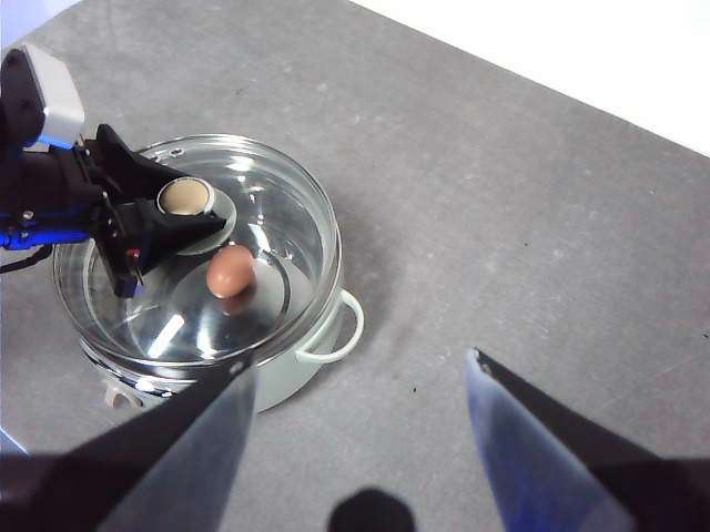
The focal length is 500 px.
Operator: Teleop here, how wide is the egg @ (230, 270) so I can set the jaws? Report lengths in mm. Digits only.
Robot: 44
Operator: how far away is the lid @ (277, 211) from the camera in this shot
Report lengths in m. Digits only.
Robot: 0.507
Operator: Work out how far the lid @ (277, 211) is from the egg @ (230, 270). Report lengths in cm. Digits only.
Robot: 7.7
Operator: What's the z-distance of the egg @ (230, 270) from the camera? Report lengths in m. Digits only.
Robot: 0.485
